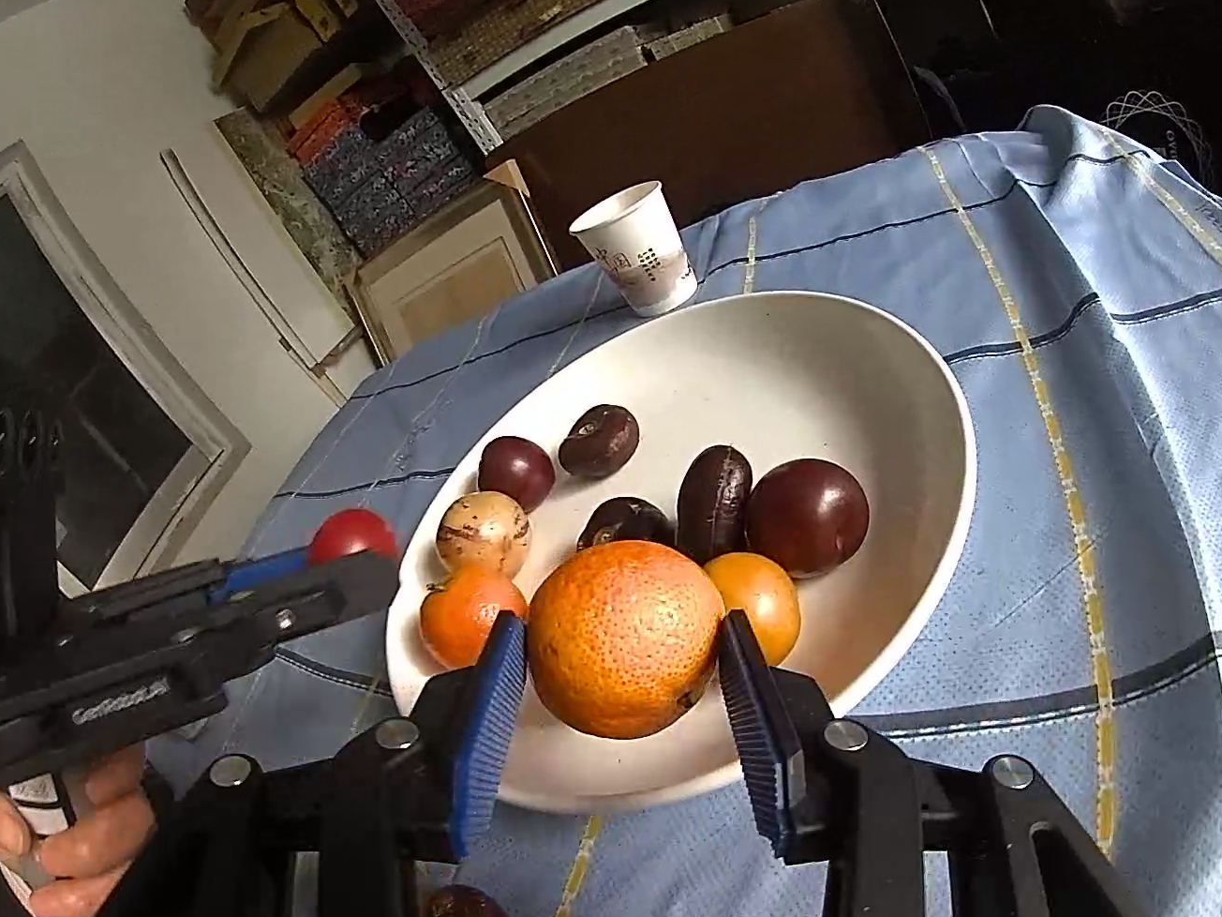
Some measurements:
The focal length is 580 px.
### Would the big orange seen at x=622, y=621 need a longer hook than the paper cup seen at x=628, y=232 to pull it in to the camera?
No.

### Assuming identical actual sizes, which would cover fewer pixels: the paper cup seen at x=628, y=232 or the big orange seen at x=622, y=621?
The paper cup.

